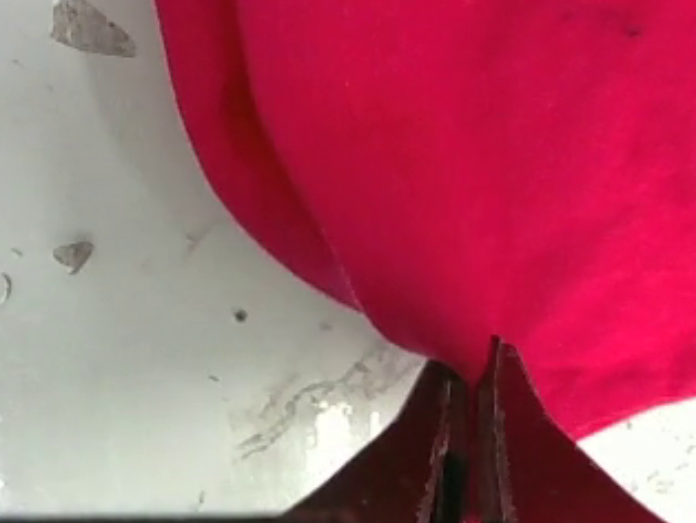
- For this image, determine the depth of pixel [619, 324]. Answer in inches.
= 6.8
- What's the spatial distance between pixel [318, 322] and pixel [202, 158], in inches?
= 1.4
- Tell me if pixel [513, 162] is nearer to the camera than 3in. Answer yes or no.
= no
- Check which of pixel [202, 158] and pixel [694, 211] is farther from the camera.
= pixel [694, 211]
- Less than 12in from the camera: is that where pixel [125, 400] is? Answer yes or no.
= yes
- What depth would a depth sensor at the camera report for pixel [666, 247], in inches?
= 6.6
